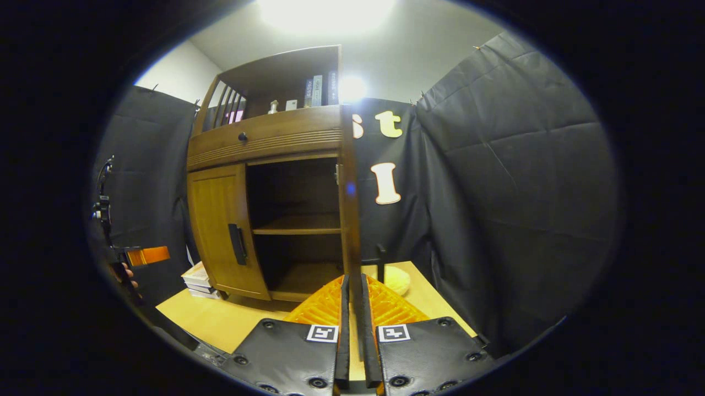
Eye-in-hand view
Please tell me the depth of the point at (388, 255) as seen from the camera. 1.131 meters
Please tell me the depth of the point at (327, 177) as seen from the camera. 0.792 meters
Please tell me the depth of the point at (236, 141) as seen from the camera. 0.415 meters
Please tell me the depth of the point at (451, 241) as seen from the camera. 0.821 meters
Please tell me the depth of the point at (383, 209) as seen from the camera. 1.112 meters
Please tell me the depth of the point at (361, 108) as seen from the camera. 1.117 meters
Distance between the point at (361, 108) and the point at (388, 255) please 1.196 meters
